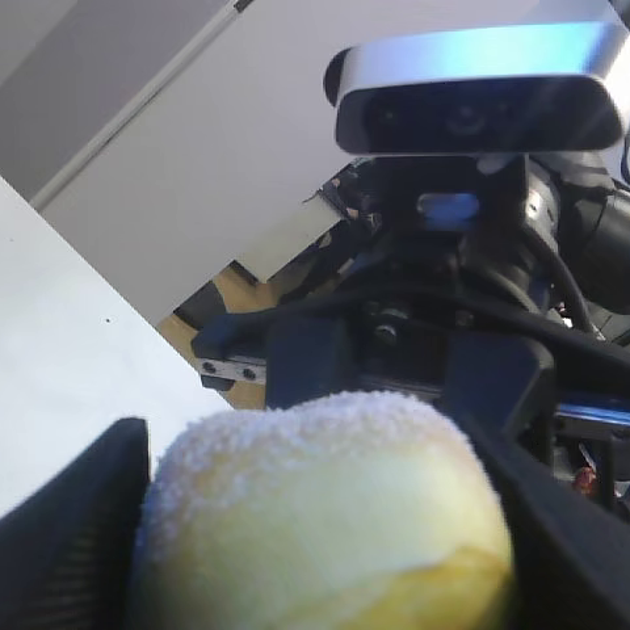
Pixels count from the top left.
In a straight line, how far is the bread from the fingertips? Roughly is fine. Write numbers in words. five centimetres
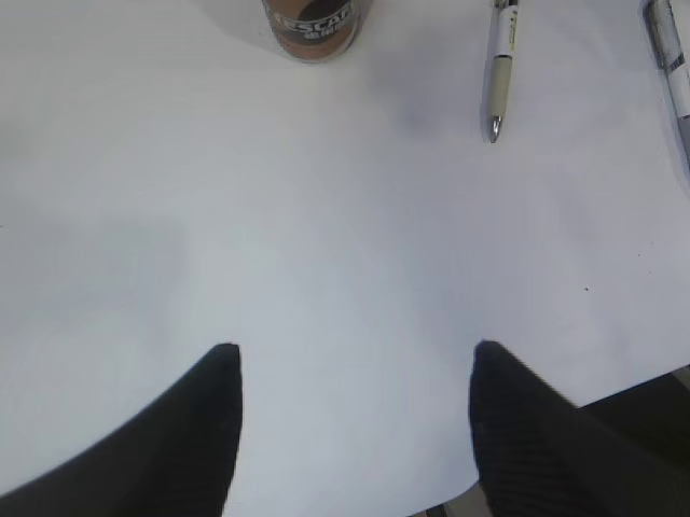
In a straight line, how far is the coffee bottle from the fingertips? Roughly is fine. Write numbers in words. twenty-three centimetres
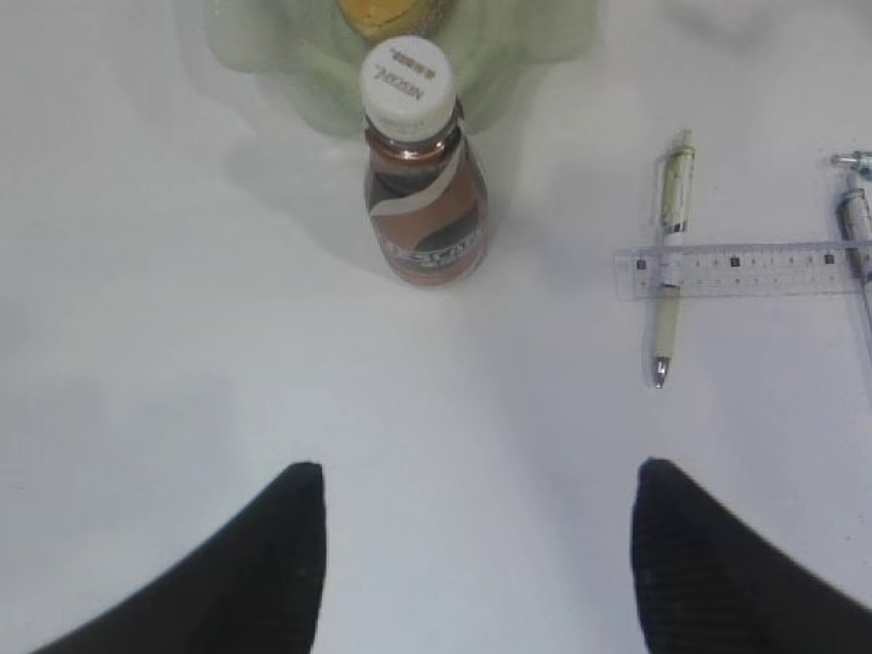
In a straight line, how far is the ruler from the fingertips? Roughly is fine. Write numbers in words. thirty-three centimetres
